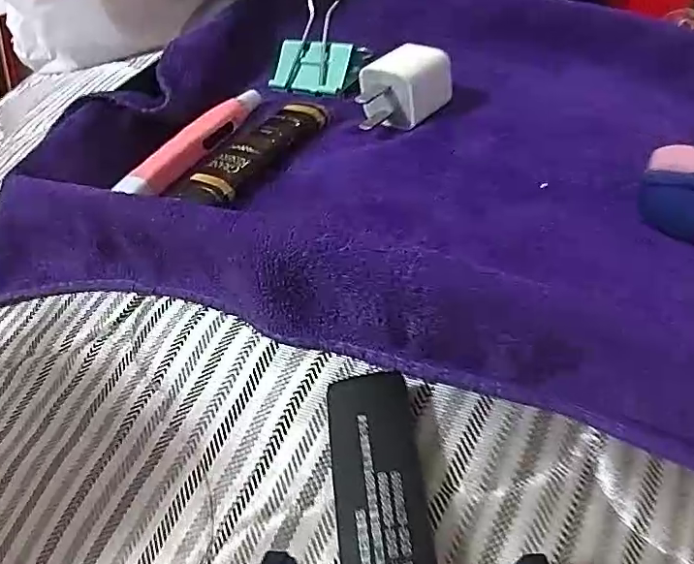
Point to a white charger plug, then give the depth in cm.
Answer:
[408, 88], 22.9cm
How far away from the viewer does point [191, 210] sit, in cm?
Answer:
about 17.2cm
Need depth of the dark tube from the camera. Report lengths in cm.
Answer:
about 23.1cm
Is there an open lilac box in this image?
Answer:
no
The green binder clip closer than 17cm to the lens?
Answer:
no
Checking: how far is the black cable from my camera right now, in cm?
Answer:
black cable not found
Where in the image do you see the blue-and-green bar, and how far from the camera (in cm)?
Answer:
no blue-and-green bar in view
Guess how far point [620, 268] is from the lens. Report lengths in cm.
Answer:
about 17.2cm
